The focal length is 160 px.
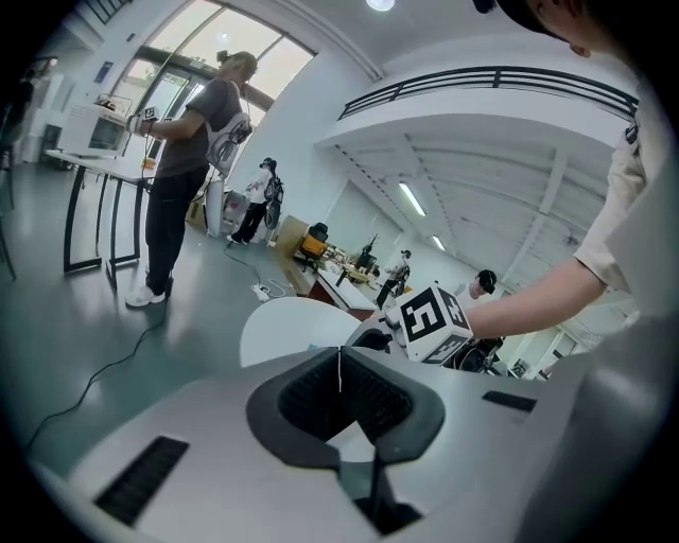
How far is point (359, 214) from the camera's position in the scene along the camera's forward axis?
4.818m

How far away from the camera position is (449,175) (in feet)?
6.997

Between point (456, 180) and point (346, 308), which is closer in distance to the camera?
point (346, 308)

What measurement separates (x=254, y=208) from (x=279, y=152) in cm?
155.1

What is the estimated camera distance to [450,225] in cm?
374.1

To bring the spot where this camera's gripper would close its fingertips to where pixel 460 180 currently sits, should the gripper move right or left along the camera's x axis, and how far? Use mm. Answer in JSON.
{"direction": "right", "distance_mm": 1986}

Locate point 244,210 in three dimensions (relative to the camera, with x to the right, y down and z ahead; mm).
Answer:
(-1727, -1065, 2637)

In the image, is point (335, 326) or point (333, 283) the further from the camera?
point (333, 283)

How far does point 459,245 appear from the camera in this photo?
14.754ft

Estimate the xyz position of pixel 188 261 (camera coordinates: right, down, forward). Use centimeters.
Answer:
(-159.9, -7.1, 135.1)

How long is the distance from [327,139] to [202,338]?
3.627 m

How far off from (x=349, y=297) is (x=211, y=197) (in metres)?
1.324

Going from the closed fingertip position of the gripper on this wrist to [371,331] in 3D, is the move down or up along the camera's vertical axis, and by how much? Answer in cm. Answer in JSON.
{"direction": "down", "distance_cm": 5.8}

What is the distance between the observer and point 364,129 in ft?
6.306

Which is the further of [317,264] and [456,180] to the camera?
[317,264]

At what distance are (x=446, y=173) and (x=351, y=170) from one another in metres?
2.500

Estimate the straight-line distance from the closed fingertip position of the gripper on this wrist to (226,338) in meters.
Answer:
1.248

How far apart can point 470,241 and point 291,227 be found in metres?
4.815

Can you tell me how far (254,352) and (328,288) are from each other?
4.459ft

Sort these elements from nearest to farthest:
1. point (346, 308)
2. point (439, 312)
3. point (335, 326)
1. point (439, 312)
2. point (335, 326)
3. point (346, 308)

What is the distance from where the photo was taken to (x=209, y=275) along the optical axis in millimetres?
1395

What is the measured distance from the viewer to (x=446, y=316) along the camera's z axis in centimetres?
15.4

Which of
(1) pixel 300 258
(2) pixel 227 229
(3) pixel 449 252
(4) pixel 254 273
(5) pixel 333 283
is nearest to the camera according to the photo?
(5) pixel 333 283

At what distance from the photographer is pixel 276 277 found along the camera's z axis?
217.3cm

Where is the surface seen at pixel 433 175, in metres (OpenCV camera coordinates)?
(1.701, -1.659, 2.401)

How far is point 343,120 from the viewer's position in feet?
7.990

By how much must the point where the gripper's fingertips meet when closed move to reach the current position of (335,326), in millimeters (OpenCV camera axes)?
(-17, 158, 454)
